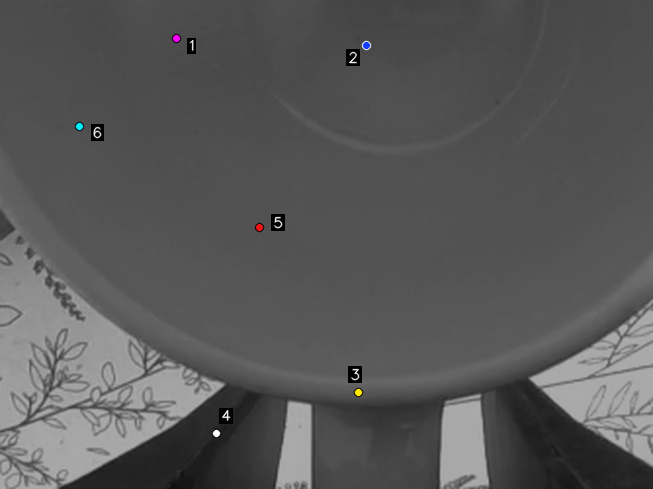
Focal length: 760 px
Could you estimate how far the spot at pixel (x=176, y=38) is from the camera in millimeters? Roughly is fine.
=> Around 108 millimetres.
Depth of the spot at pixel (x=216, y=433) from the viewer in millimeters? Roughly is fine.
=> Maybe 105 millimetres.
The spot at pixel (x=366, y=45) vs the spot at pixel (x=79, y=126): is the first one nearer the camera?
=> No.
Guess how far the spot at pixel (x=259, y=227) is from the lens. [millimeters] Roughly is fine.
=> Close to 95 millimetres.
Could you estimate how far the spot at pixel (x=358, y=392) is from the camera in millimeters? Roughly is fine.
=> About 75 millimetres.
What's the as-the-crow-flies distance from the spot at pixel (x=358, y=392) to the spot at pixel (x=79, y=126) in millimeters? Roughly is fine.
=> Roughly 41 millimetres.
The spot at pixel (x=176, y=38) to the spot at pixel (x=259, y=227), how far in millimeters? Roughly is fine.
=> Roughly 32 millimetres.
